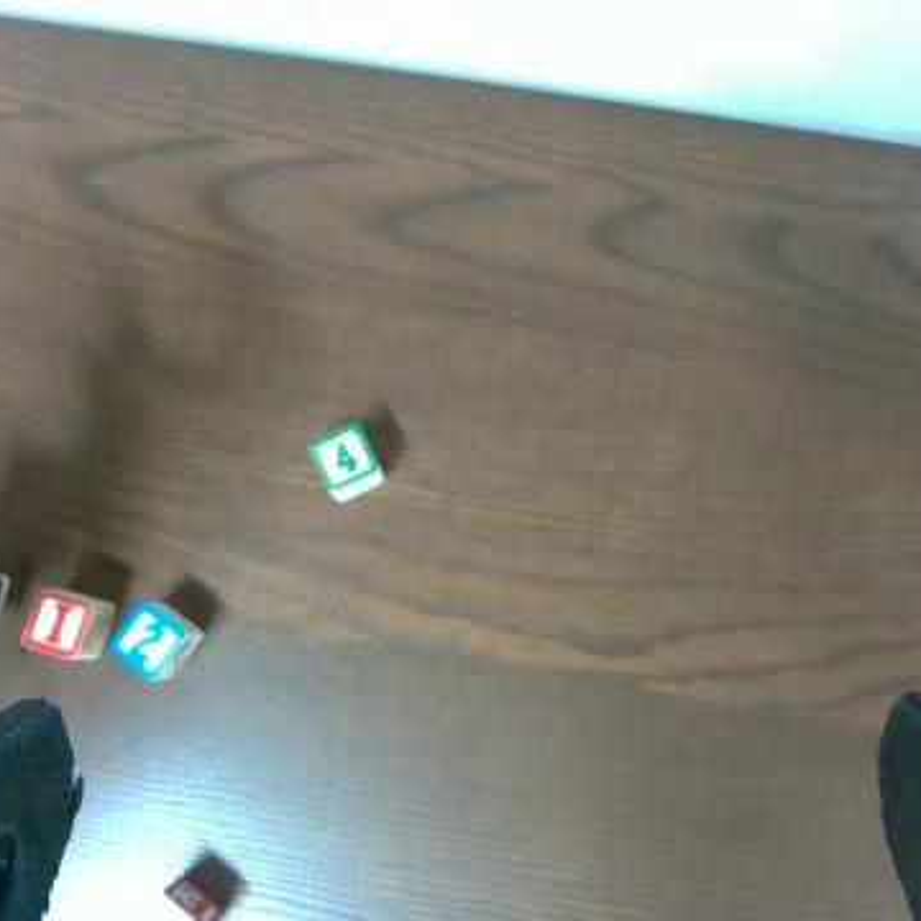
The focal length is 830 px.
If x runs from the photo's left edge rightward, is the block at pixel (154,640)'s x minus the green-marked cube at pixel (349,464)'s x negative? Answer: yes
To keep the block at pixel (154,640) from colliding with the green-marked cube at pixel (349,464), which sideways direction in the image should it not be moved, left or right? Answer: right
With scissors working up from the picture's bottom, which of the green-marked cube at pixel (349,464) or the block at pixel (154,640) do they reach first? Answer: the block
